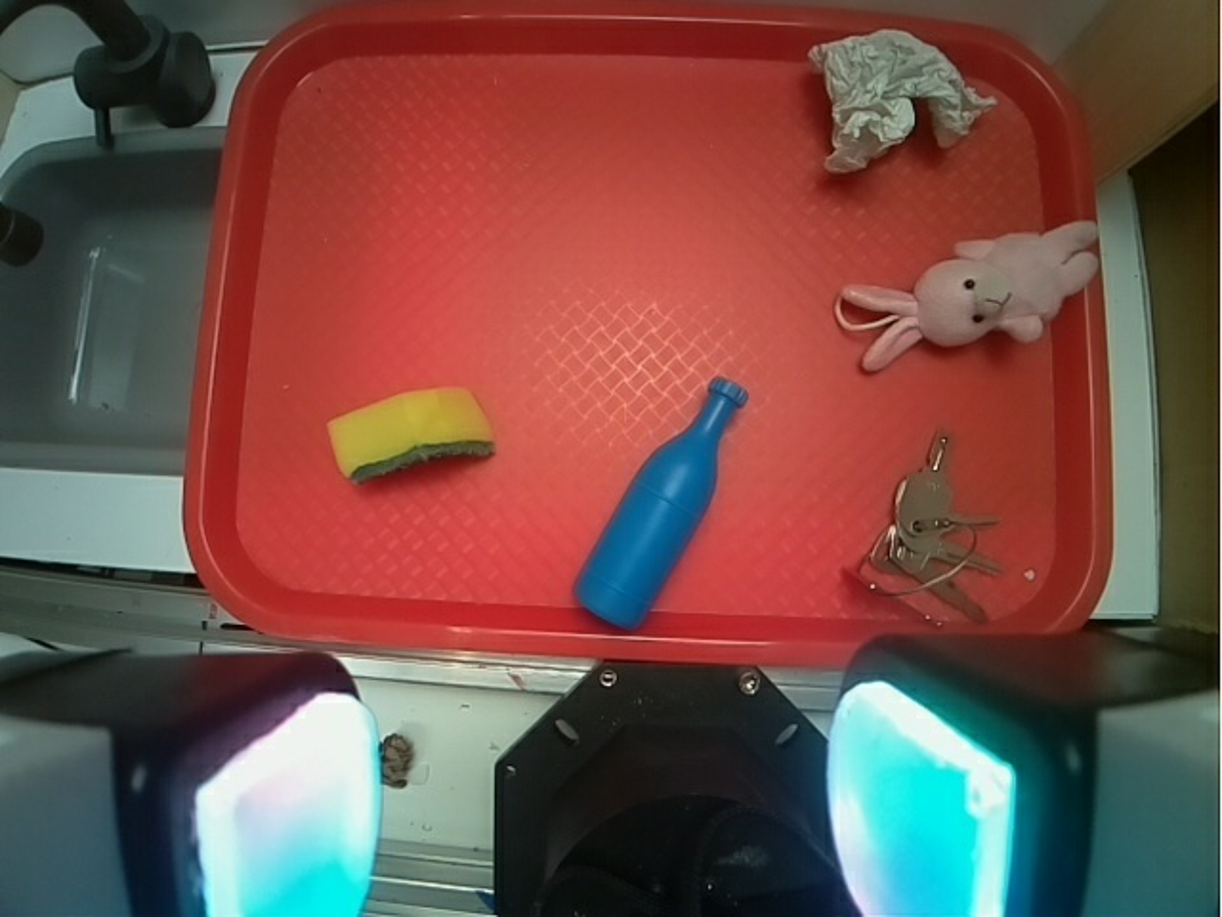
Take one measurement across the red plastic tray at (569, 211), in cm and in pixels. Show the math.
Real size ~ 41.1 cm
Edge pixels: (206, 315), (1104, 347)
Apparent size = sqrt((1104 - 206)**2 + (347 - 315)**2) = 899 px
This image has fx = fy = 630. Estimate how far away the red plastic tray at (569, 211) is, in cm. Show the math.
Distance = focal length * real size / apparent size = 630 * 41.1 / 899 = 28.8 cm
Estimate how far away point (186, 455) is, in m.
0.284
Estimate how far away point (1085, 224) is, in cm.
25.8
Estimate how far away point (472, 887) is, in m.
0.280
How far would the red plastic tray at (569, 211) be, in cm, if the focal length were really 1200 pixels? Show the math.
Distance = focal length * real size / apparent size = 1200 * 41.1 / 899 = 54.9 cm
